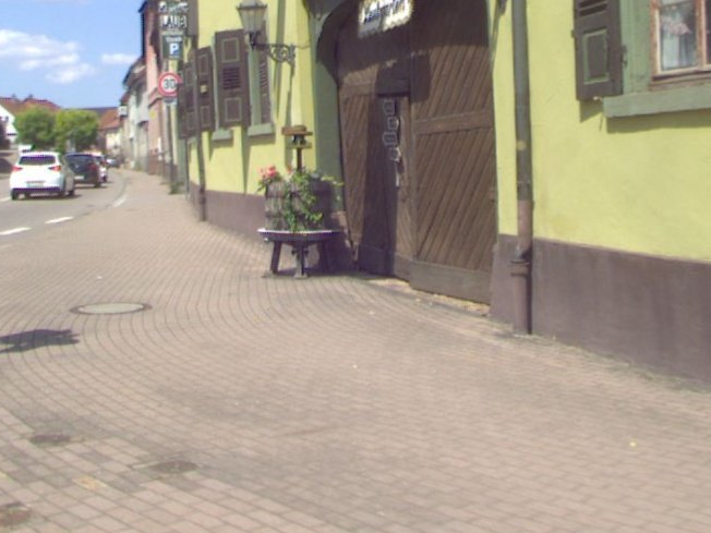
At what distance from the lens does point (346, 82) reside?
12.8 metres

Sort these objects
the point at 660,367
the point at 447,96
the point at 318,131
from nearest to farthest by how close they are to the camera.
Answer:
the point at 660,367 → the point at 447,96 → the point at 318,131

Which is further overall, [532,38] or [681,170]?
[532,38]

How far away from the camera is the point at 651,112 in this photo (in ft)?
22.0

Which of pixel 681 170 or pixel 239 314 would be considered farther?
pixel 239 314

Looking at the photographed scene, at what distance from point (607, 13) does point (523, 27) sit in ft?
3.23

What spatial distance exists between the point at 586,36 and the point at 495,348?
7.12ft

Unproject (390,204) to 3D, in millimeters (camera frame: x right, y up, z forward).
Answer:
(371, 667, 11861)

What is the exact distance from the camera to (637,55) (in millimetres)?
6924

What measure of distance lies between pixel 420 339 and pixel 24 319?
3.59 metres

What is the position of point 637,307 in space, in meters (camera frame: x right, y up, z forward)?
(1.76, -0.24, 7.00)

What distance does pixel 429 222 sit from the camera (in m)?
10.8

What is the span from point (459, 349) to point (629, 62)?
2.21 meters

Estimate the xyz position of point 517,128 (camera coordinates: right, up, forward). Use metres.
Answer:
(1.22, 1.02, 8.20)

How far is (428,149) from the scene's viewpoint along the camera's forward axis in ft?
34.9

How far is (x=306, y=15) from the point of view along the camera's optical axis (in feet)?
43.1

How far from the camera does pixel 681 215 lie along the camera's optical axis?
6.58 m

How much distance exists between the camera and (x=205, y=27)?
1812cm

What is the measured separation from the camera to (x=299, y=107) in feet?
43.5

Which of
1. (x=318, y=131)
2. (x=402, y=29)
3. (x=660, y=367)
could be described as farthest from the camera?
(x=318, y=131)

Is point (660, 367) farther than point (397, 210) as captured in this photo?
No

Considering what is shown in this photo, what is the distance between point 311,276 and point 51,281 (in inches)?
118

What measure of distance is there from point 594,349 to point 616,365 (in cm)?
37
